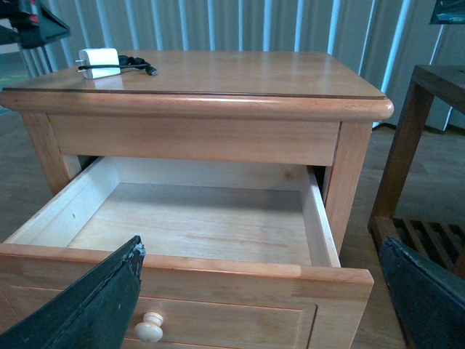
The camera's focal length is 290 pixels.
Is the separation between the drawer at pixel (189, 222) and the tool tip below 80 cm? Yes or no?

yes

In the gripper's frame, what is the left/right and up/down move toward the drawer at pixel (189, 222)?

left: 7.5 cm, down: 21.5 cm

